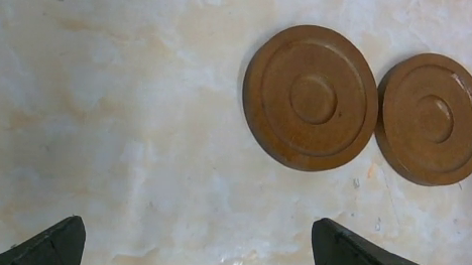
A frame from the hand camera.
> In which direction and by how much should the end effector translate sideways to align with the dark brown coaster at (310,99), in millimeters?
83 right
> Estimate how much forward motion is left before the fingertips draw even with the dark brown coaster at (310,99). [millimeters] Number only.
153
